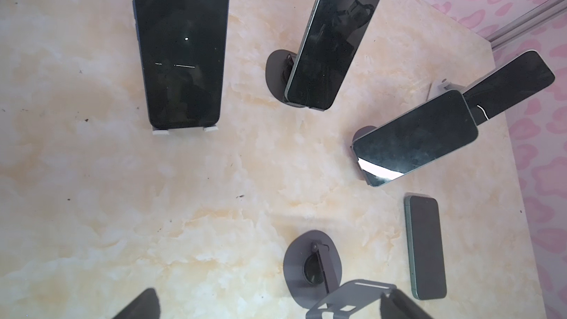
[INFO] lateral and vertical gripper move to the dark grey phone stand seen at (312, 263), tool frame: Right by 0.055 m; down by 0.142 m.
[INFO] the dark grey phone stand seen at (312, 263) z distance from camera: 0.292 m.
